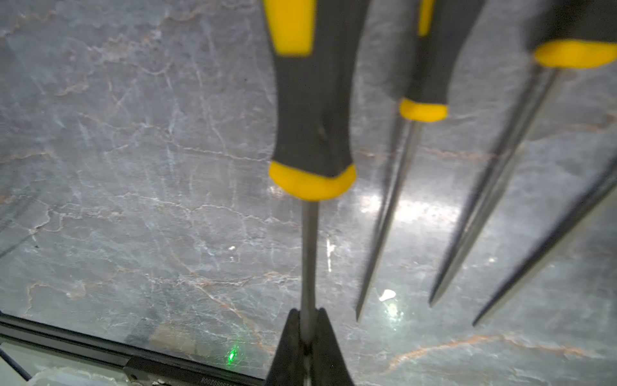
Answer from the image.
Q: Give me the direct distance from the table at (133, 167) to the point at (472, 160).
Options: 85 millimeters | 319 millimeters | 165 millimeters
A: 165 millimeters
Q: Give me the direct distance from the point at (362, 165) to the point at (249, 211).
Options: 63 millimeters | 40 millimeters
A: 63 millimeters
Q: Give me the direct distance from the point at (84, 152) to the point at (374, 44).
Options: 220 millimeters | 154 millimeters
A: 154 millimeters
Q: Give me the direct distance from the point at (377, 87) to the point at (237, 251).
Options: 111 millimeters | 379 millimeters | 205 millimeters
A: 111 millimeters
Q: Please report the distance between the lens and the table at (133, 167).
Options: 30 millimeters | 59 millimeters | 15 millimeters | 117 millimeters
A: 117 millimeters
